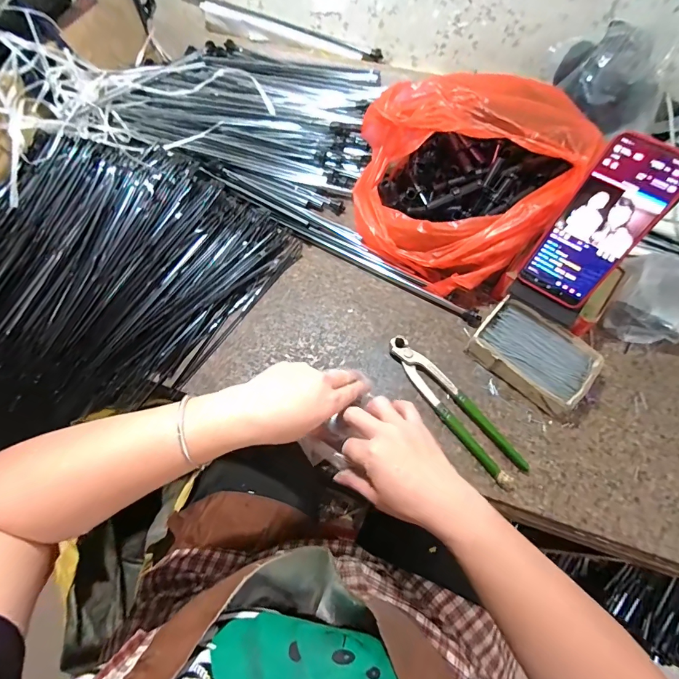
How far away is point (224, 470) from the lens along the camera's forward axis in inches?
21.23

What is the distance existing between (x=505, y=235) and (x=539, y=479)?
0.273 m

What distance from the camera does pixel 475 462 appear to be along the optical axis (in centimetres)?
39.8

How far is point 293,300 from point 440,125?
28.1 centimetres

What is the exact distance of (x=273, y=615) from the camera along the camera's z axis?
9.38 inches

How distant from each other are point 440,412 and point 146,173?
0.481 m

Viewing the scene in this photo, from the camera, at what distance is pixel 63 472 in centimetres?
25.0

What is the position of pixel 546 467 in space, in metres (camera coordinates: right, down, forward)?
(0.226, 0.139, 0.395)

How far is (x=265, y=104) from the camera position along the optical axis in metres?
0.577

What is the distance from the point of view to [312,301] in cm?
49.3

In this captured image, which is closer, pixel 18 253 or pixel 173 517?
pixel 18 253

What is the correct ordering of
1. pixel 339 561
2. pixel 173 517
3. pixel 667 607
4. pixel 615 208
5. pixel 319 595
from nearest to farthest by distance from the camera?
pixel 319 595 → pixel 615 208 → pixel 339 561 → pixel 173 517 → pixel 667 607

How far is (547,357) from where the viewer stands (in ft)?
1.413

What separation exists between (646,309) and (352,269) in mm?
364

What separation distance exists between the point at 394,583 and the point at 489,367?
0.932ft

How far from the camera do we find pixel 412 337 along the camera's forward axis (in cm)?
46.5

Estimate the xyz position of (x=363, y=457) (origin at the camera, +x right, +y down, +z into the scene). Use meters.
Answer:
(0.020, 0.100, 0.307)

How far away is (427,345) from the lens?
46.0cm

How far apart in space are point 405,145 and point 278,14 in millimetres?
381

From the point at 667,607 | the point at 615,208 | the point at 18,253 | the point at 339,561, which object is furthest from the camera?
the point at 667,607

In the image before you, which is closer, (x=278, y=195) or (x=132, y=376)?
(x=132, y=376)

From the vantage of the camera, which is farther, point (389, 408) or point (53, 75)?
point (53, 75)

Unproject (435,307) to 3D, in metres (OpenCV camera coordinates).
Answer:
(0.129, -0.043, 0.484)
